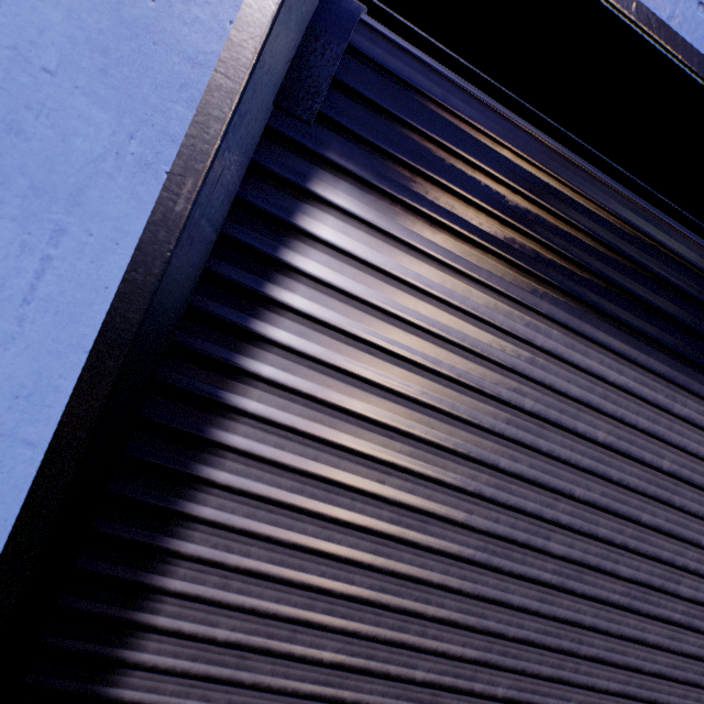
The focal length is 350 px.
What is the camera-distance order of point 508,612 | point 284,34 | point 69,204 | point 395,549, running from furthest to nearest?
point 508,612 → point 395,549 → point 284,34 → point 69,204

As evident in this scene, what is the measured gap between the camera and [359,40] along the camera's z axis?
1.28m

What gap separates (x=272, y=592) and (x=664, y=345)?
79.9 inches

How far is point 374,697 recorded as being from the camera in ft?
4.72

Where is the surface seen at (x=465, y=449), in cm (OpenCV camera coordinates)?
(47, 40, 146)

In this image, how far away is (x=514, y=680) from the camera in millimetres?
1584

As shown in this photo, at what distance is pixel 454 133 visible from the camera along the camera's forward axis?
4.49 ft

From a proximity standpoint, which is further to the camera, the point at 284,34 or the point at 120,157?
the point at 284,34

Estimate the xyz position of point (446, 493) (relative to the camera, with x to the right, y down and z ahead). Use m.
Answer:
(0.39, 0.58, 1.45)

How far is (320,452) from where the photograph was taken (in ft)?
4.36

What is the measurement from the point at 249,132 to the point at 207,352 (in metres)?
0.71

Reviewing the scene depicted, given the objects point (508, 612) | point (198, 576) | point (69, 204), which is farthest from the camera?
point (508, 612)

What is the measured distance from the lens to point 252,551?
4.25 feet

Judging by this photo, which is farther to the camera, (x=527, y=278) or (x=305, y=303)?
(x=527, y=278)

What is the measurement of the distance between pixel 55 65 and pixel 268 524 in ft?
4.69

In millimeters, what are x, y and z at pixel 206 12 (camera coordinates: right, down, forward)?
(-356, -828, 859)

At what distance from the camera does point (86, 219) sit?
2.72 ft

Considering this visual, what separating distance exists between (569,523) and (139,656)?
179 cm

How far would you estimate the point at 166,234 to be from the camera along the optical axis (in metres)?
0.86

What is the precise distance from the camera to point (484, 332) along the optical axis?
1.45 m

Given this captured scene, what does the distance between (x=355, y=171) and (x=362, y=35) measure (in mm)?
488

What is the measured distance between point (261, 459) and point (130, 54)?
1.20m

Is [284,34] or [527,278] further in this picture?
[527,278]
